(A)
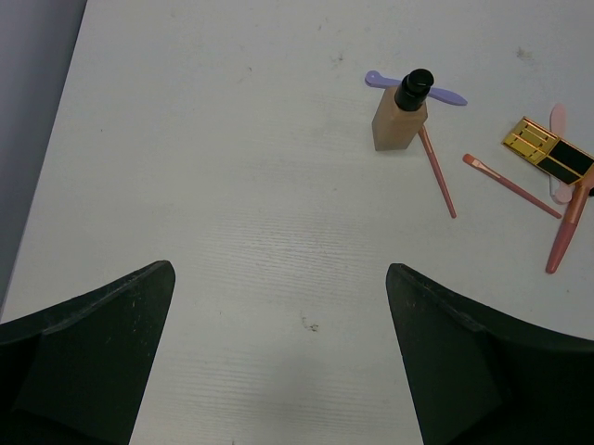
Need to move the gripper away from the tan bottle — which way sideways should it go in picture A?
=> left
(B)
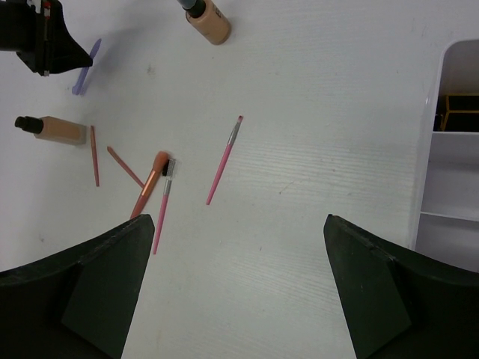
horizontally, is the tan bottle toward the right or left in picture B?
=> left
